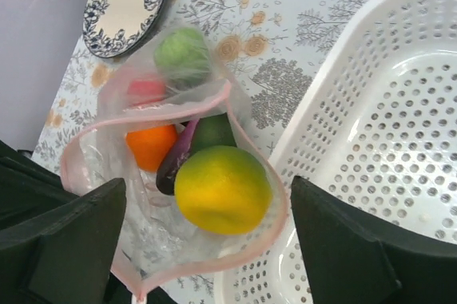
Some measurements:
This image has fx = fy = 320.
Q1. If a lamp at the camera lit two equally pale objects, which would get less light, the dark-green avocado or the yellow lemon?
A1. The dark-green avocado

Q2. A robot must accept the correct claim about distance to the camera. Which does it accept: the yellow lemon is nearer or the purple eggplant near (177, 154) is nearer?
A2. The yellow lemon is nearer

